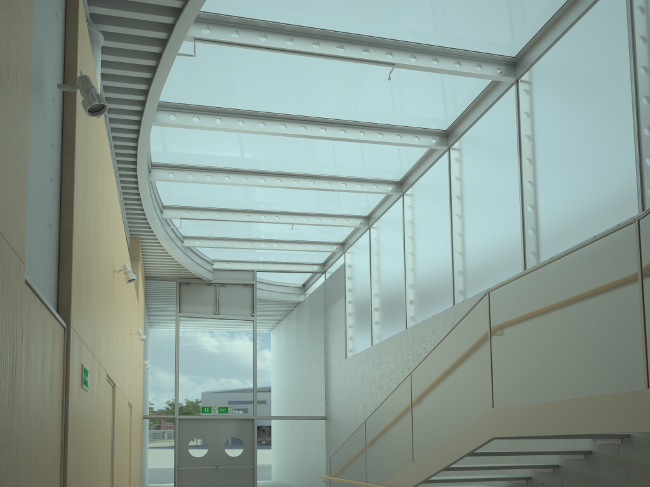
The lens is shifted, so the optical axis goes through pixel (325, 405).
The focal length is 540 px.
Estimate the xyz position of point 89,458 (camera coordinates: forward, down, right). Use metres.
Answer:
(3.86, 0.38, -1.69)

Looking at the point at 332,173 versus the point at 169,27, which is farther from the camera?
the point at 332,173

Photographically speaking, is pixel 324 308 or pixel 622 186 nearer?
pixel 622 186

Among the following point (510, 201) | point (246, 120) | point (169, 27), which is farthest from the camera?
point (246, 120)

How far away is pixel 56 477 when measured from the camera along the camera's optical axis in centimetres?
285

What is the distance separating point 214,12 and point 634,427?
18.8ft

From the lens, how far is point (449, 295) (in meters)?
8.37

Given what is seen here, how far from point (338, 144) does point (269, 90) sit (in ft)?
5.86

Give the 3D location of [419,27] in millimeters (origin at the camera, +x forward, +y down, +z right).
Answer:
(6056, -4240, 1066)

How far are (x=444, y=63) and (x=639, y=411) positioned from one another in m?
5.40

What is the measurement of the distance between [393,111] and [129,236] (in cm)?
569

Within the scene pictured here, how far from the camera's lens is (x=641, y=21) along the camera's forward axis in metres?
5.02

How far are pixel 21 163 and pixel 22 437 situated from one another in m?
1.04

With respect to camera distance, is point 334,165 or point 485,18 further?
point 334,165

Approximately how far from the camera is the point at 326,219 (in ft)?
37.5

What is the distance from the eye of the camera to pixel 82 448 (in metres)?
3.55

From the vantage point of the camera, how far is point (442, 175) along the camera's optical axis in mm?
8622

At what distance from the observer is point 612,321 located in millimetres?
3320

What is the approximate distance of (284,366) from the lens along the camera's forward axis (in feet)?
47.3

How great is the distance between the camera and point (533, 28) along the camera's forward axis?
621 cm

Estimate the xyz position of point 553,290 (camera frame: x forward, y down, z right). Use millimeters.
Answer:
(3829, -810, 1625)

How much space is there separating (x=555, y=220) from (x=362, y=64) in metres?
3.04

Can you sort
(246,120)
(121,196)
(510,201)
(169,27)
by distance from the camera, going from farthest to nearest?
(121,196)
(246,120)
(510,201)
(169,27)
